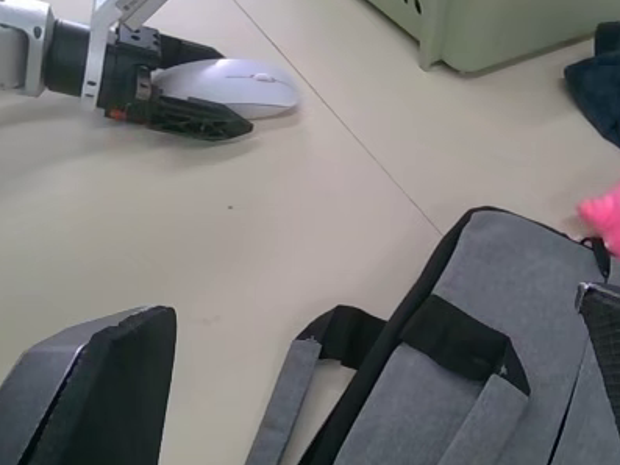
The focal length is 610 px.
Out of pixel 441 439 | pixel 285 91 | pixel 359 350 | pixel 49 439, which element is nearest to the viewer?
pixel 49 439

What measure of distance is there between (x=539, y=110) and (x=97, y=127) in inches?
14.32

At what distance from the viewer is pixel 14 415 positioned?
6.2 centimetres

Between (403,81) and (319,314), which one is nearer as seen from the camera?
(319,314)

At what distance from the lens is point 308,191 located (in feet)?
1.40

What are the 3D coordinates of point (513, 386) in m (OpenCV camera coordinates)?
(0.092, 0.070, 0.274)

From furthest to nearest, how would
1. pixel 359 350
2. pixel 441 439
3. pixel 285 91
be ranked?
pixel 285 91
pixel 359 350
pixel 441 439

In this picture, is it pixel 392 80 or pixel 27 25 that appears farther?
pixel 392 80

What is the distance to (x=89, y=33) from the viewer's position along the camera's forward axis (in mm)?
406

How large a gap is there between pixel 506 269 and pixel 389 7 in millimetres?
327

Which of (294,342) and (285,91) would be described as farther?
(285,91)

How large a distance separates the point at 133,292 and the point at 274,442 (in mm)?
122

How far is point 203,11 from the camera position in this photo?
0.56 metres

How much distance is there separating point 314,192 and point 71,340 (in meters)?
0.36

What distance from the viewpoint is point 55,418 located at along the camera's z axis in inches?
2.46

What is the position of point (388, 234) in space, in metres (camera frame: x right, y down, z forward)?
(0.052, 0.002, 0.409)

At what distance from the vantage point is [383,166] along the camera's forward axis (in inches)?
17.95

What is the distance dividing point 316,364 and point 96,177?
199 mm

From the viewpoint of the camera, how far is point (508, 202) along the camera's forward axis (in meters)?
0.45

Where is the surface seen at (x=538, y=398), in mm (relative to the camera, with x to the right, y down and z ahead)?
(105, 76, 277)

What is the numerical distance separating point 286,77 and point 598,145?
26.6 centimetres

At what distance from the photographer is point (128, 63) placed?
0.41 metres

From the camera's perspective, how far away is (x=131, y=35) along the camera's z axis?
0.41 metres
